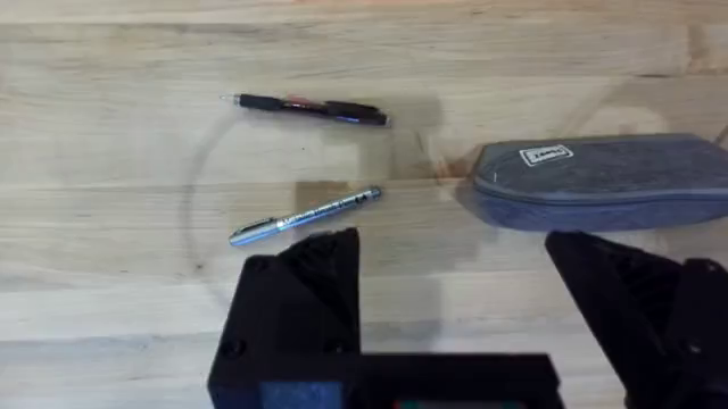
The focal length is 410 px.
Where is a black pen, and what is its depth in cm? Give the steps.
Pixel: (309, 108)
Opposite edges: (233, 98), (387, 117)
Size in pixels = sqrt((387 - 233)^2 + (117 - 98)^2) = 155 px
Physical size ≈ 13.5 cm
Depth = focal length * physical size / size in pixels = 410 * 13.5 / 155 = 35.7 cm
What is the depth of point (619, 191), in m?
0.299
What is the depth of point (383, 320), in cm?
39.9
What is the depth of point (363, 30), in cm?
36.2
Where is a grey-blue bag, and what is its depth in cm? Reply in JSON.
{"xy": [603, 183], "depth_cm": 30.0}
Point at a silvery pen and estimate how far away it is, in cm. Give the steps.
Pixel: (305, 216)
Opposite edges: (228, 239), (381, 189)
Size in pixels = sqrt((381 - 228)^2 + (239 - 189)^2) = 161 px
Physical size ≈ 14.5 cm
Depth = focal length * physical size / size in pixels = 410 * 14.5 / 161 = 36.9 cm
